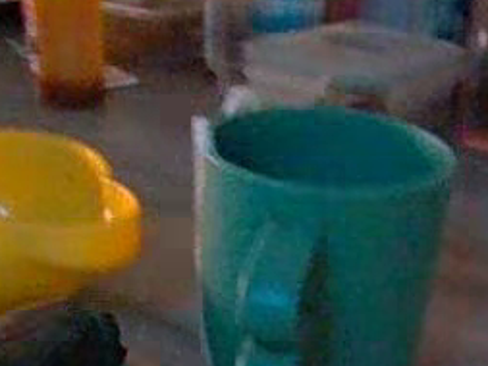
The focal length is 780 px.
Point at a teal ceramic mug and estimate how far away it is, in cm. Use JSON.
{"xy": [321, 203], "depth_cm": 20.1}
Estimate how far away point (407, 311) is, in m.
0.234
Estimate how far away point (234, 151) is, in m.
0.247
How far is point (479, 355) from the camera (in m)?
0.301
